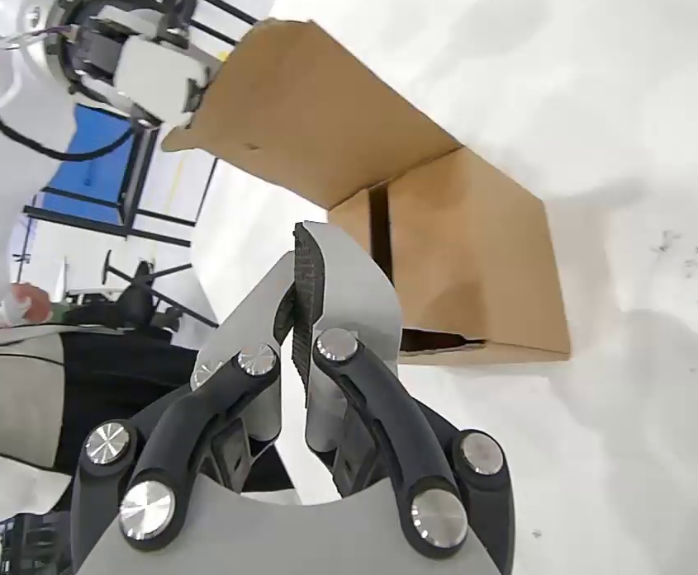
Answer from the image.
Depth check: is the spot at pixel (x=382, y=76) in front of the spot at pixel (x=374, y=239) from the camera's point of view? no
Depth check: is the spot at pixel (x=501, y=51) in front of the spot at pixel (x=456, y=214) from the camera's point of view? no
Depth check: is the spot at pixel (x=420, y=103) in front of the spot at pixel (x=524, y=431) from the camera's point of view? no
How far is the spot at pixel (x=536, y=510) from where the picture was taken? 7.9in
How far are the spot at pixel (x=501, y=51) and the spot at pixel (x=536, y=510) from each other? 10.1in
